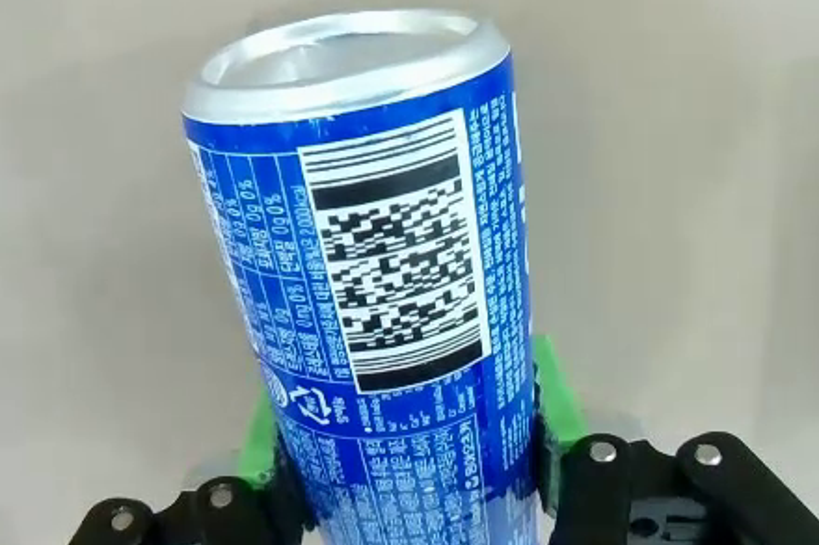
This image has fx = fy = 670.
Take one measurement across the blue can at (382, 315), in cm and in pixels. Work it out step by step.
Physical size: about 4.8 cm
Endpoints: (248, 329), (530, 300)
Size in the image = sqrt((530 - 248)^2 + (329 - 300)^2) = 283 px
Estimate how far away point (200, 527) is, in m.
0.100
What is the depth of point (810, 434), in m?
0.215
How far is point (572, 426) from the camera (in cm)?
11.7
